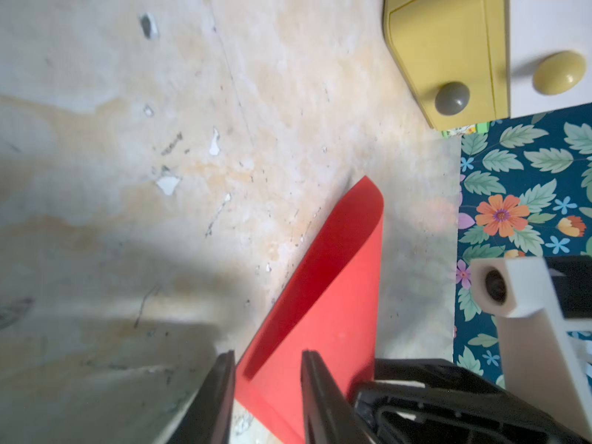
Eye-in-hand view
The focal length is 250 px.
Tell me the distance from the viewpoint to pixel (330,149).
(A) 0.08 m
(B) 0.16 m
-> (B) 0.16 m
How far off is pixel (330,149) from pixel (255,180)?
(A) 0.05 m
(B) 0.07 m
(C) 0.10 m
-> (B) 0.07 m
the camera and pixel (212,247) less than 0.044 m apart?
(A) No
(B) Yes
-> (A) No
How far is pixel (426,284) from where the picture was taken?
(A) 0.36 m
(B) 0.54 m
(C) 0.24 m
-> (A) 0.36 m
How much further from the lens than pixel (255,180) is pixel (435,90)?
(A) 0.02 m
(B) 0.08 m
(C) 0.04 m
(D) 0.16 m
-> (D) 0.16 m
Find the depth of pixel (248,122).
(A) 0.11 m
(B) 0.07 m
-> (A) 0.11 m
